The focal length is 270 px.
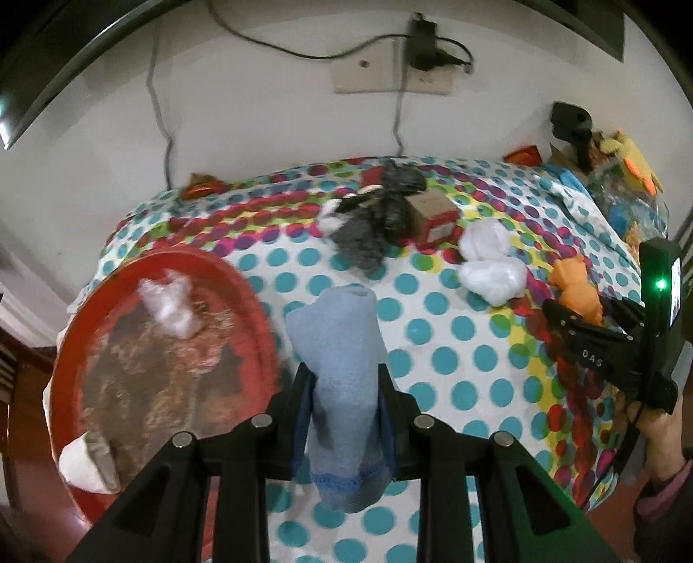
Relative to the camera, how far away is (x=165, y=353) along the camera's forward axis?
22.0cm

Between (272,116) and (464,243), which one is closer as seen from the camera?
(464,243)

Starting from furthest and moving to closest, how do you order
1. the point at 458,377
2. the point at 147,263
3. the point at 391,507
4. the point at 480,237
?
1. the point at 147,263
2. the point at 480,237
3. the point at 458,377
4. the point at 391,507

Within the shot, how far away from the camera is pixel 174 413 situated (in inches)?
7.39

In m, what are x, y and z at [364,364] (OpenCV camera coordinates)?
(0.009, 0.026, 0.102)

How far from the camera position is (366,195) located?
0.243 metres

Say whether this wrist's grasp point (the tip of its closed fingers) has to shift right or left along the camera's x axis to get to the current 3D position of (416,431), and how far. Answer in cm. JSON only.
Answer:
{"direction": "right", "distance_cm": 2.2}

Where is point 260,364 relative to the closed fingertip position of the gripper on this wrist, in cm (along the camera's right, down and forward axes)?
(-6.8, 2.0, 7.9)

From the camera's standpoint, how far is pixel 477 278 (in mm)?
202

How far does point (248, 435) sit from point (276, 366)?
0.352ft

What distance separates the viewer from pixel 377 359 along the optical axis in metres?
0.110

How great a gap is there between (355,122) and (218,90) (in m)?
0.199

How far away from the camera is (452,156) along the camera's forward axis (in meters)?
0.369

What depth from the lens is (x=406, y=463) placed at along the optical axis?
61mm

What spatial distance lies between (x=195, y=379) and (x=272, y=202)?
0.238m

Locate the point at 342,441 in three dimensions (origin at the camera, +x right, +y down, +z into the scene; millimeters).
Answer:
(0, 55, 92)

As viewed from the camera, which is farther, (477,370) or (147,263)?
(147,263)

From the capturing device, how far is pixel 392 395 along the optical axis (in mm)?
90

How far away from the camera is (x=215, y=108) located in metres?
0.264

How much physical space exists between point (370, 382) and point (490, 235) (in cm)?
19.6

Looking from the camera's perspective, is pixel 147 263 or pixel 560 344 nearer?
pixel 560 344

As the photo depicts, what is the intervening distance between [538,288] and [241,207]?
0.379m

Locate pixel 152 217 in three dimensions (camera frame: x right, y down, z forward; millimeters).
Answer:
(-285, -122, 311)

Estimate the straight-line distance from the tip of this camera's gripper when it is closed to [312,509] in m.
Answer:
0.121

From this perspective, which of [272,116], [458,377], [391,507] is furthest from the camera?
[272,116]

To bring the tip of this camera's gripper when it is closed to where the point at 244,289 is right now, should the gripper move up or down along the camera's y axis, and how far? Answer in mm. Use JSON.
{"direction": "up", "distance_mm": 42}

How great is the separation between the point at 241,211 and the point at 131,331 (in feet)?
0.685
